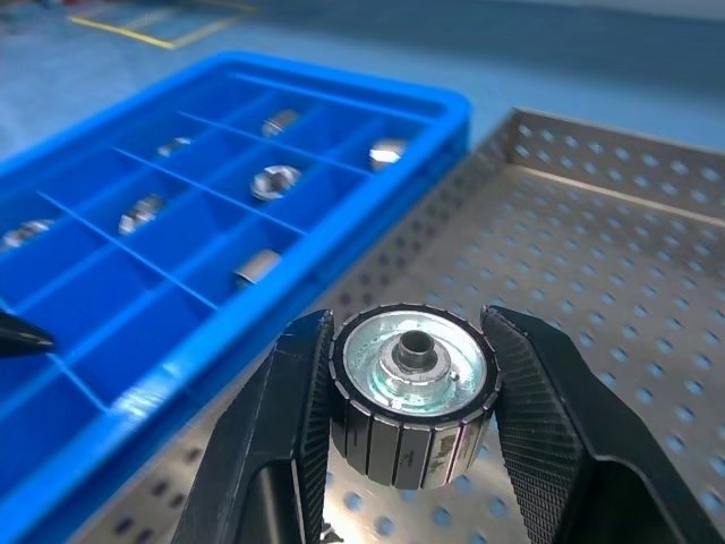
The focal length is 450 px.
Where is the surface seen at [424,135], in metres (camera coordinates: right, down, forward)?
(0.043, -0.086, 0.279)

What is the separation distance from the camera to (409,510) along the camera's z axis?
186mm

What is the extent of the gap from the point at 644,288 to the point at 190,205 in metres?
0.279

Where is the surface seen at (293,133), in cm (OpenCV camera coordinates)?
(-4.4, -10.0, 31.9)

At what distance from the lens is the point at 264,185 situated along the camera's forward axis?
0.971 ft

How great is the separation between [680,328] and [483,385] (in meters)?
0.217

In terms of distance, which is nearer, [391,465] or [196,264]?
[391,465]

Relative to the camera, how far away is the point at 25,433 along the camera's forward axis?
0.614ft

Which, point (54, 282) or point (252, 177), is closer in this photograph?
point (54, 282)

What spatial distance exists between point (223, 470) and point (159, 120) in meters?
0.366

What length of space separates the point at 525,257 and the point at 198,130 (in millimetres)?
272

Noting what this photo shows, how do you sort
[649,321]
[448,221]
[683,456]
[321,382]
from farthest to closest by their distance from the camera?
1. [448,221]
2. [649,321]
3. [683,456]
4. [321,382]

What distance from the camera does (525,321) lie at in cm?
8.5

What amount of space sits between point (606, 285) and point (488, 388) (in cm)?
22.1

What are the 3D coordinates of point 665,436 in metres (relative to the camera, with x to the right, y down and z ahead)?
(0.139, 0.074, 0.198)

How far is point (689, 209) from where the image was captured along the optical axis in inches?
11.16

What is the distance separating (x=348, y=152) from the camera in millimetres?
298

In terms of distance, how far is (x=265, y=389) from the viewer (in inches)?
2.72

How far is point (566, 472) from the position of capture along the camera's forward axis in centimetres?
6.1

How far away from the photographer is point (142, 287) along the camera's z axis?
0.268m

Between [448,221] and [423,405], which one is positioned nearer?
[423,405]

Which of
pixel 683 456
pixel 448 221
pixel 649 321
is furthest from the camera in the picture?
pixel 448 221

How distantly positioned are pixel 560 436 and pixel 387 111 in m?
0.278
